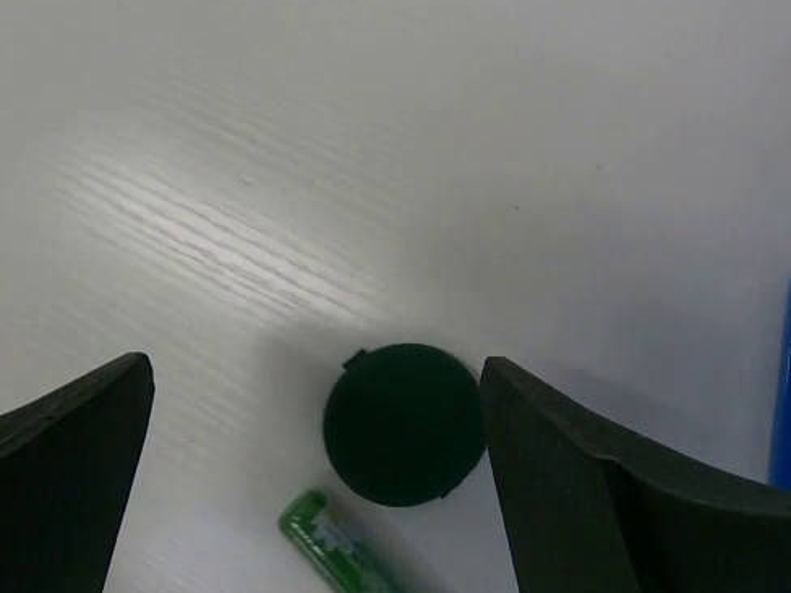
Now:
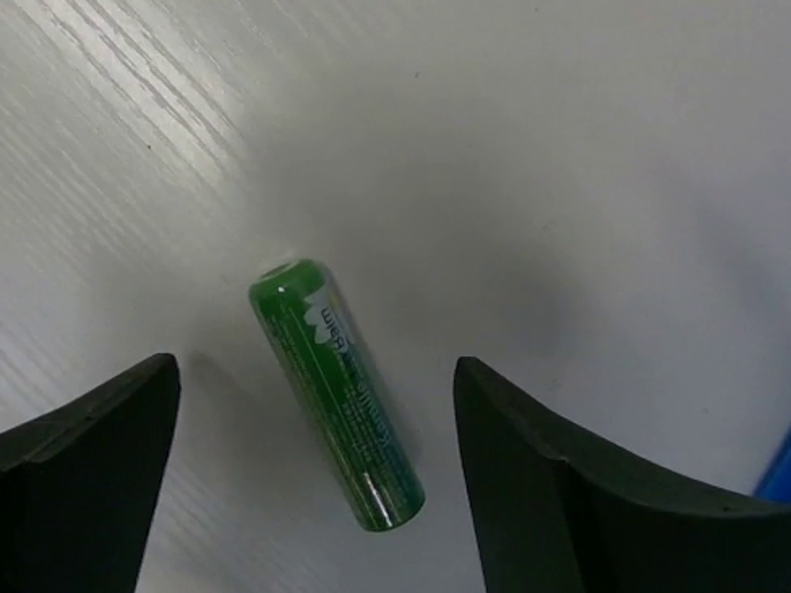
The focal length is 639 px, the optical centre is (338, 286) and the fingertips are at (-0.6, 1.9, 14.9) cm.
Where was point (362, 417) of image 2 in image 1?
out of view
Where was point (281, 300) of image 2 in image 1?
[295, 525]
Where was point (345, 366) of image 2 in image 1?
[355, 562]
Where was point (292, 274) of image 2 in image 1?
[302, 504]
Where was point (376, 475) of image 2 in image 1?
out of view
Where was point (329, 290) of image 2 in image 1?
[331, 508]
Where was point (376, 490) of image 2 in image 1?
out of view
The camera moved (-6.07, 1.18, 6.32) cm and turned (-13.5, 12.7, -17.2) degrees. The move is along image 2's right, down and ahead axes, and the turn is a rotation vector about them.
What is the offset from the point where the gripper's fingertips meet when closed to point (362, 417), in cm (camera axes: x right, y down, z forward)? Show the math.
Match in image 1: out of view, so can't triangulate
Depth by eye ≈ 14.9 cm
Right of the camera = (x - centre x) · depth / focal length = (362 - 338) · 14.9 / 639 = 0.6 cm
Down from the camera = (y - centre y) · depth / focal length = (417 - 286) · 14.9 / 639 = 3.1 cm
From the fingertips = (right, down, depth) - fingertips = (0.6, 3.1, 14.9) - (-0.6, 1.9, 14.9) = (1.2, 1.2, 0.0) cm
If I closed now, would that point be between the fingertips? yes
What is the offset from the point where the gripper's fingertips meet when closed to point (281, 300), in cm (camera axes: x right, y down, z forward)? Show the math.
Match in image 1: (295, 525)
Lens distortion: small
With the camera's turn undone = (295, 525) rotated by (13.5, -12.7, 17.2) degrees = (109, 330)
Parallax in x = 109 - 281 = -172 px
Pixels from centre = 109 - 338 = -229 px
Depth = (focal length · move right - pixels from centre · move ahead) / parallax = (639 · (-6.07) - (-229) · 6.32) / (-172) = (-3878.73 - (-1447.28)) / (-172) = -2431.45 / (-172) = 14.1 cm
Right of the camera = (x - centre x) · depth / focal length = (281 - 338) · 14.1 / 639 = -1.3 cm
Down from the camera = (y - centre y) · depth / focal length = (300 - 286) · 14.1 / 639 = 0.3 cm
From the fingertips = (right, down, depth) - fingertips = (-1.3, 0.3, 14.1) - (-0.6, 1.9, 14.9) = (-0.7, -1.6, -0.8) cm
If I closed now, would that point be between the fingertips? maybe
